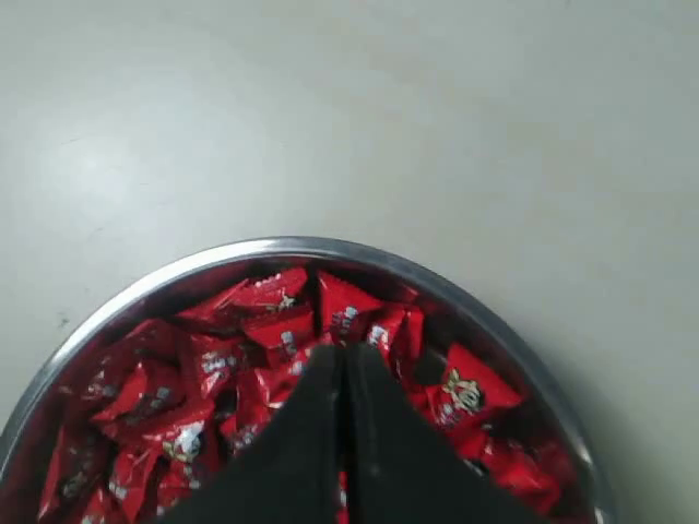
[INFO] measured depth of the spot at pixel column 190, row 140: 0.275 m
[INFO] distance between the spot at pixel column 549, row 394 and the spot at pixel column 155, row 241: 0.189 m
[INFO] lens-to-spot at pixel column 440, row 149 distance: 0.245 m
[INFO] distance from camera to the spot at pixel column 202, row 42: 0.288 m
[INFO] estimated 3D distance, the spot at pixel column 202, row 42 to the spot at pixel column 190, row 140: 0.056 m
